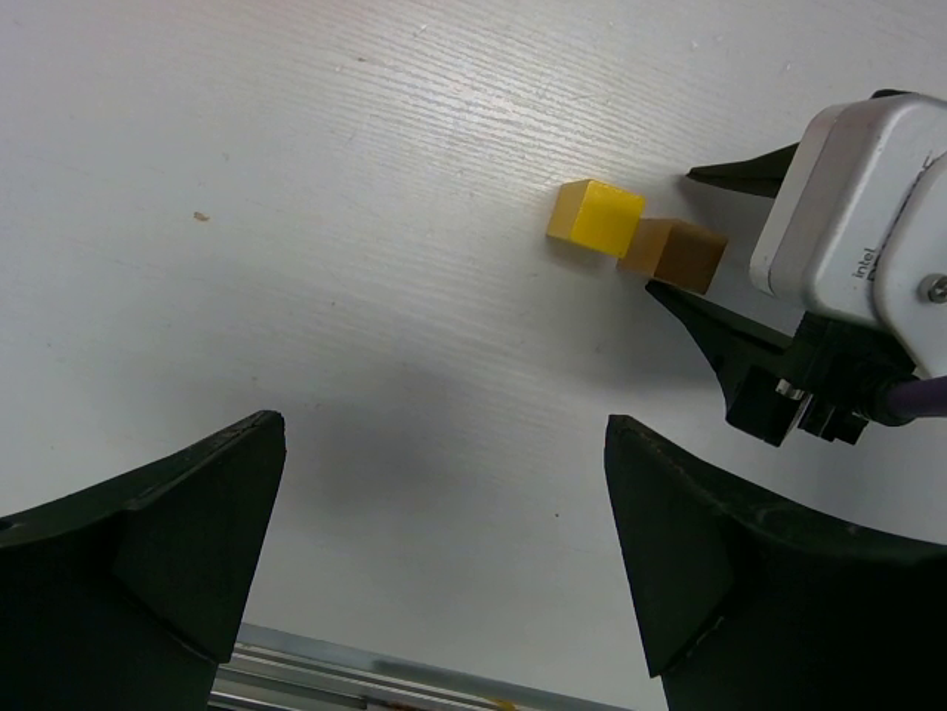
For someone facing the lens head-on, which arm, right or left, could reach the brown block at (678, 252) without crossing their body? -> left
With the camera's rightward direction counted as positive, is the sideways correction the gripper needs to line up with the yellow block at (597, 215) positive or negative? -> positive
